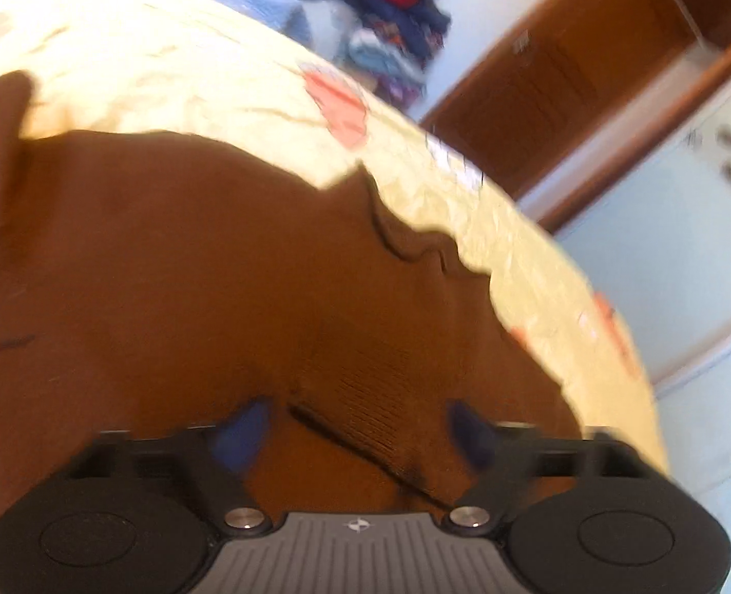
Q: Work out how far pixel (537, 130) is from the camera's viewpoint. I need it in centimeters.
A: 213.2
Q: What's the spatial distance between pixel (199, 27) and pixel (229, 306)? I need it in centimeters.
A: 34.1
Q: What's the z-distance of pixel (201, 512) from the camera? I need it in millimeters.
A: 59
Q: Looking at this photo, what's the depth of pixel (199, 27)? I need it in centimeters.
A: 30.3
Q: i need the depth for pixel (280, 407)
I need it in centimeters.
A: 15.1
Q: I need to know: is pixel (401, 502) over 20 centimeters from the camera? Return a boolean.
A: false
